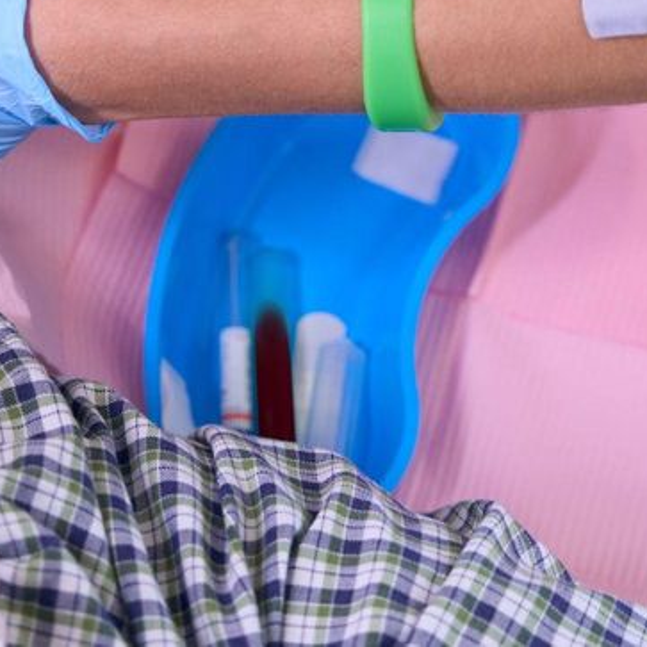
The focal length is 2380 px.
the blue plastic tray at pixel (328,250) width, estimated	13.3 centimetres
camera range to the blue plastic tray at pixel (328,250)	83.1 centimetres
